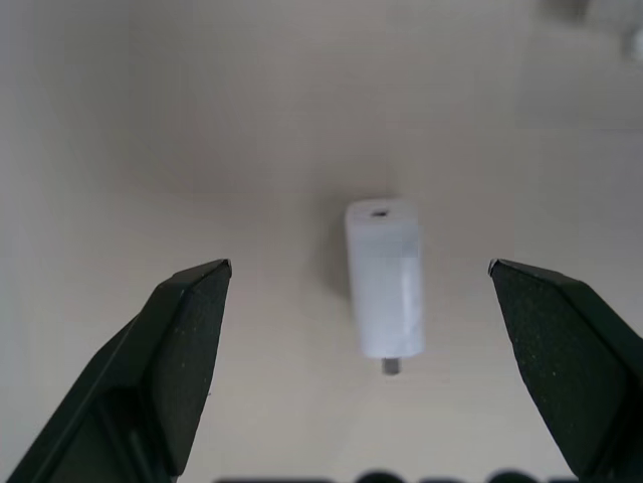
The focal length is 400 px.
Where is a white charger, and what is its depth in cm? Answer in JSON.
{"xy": [384, 277], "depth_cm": 12.7}
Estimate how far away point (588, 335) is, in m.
0.066
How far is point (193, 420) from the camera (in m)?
0.075
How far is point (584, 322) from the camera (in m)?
0.067
